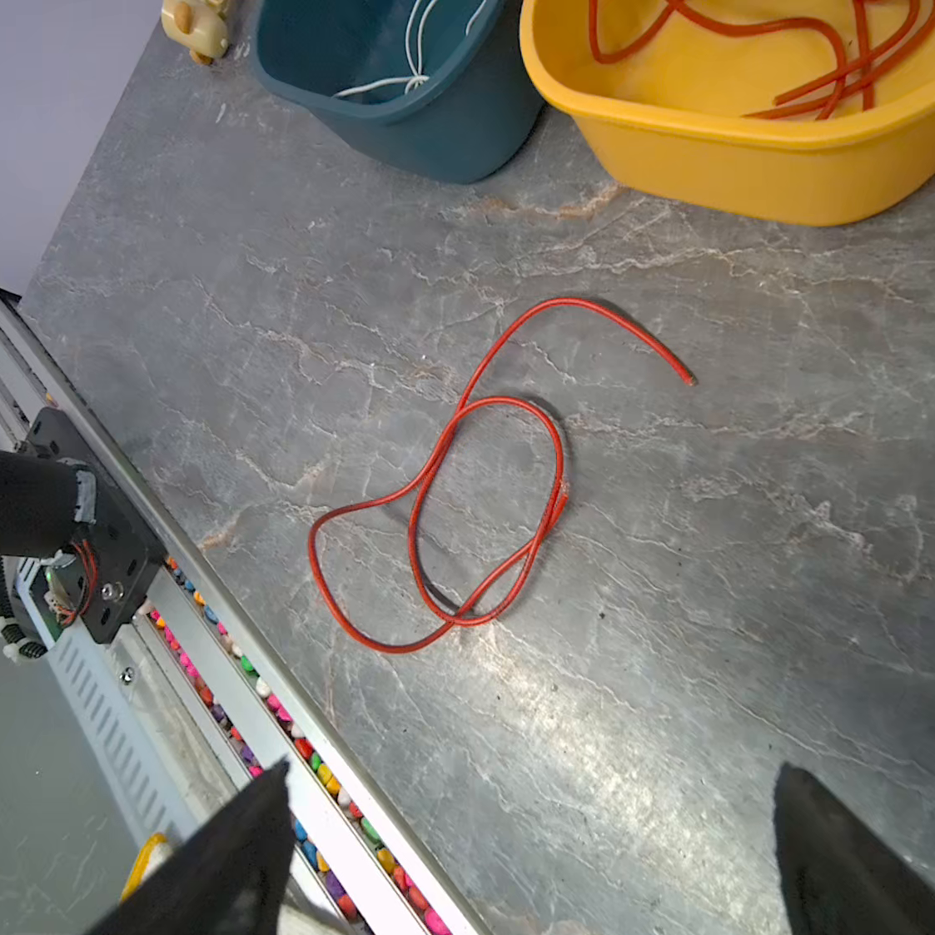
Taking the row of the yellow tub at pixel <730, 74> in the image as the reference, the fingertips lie below it.
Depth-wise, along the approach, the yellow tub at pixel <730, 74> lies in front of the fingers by 0.224m.
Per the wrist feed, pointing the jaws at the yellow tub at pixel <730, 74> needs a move up.
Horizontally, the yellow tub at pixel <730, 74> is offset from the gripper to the right.
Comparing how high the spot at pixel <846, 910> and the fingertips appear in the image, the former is lower.
